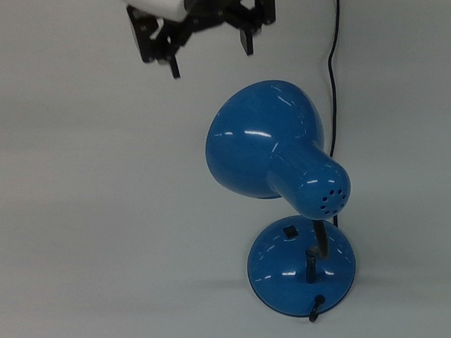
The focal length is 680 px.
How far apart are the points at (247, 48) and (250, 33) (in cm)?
2.4
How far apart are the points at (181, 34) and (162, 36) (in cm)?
3.9
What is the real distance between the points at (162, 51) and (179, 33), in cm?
3.4
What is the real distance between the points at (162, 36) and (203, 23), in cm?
5.0
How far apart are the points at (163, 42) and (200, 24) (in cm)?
4.8
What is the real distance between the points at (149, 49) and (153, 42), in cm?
2.0
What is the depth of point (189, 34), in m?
0.66
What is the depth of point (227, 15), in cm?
66.0
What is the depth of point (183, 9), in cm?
54.0
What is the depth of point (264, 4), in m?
0.68
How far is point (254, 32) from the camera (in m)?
0.71
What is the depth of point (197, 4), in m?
0.60
